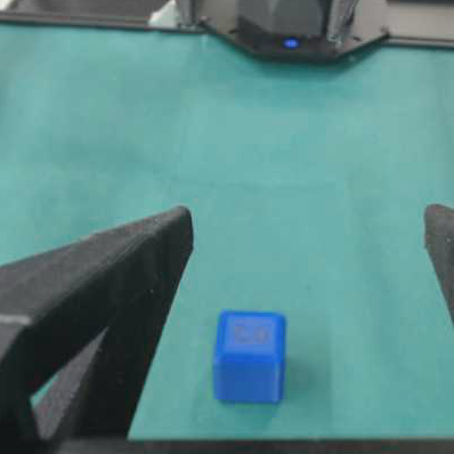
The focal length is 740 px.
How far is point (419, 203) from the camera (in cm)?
58.6
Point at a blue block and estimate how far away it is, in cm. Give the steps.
Position in the image: (249, 367)
Edge pixels: (248, 402), (250, 312)
Size in the image = sqrt((250 - 248)**2 + (402 - 312)**2) = 90 px
Actual size ~ 5.3 cm
Depth = focal length * actual size / size in the image = 740 * 5.3 / 90 = 43.6 cm
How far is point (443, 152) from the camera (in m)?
0.641
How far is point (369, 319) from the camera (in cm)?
49.1
